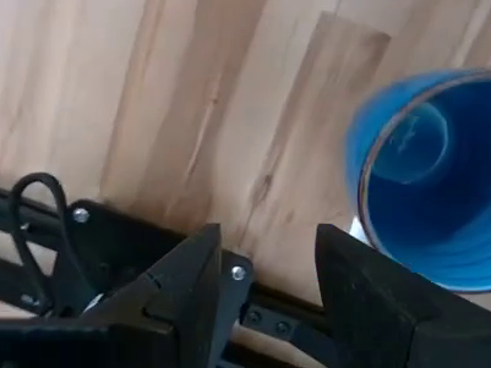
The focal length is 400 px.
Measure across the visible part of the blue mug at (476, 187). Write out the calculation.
Real size ≈ 8.6 cm
Edge pixels: (472, 70), (481, 291)
Size in pixels = √((481 - 472)² + (291 - 70)²) = 221 px
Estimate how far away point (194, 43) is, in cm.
24.0
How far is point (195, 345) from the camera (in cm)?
6.7
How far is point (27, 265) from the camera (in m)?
0.258
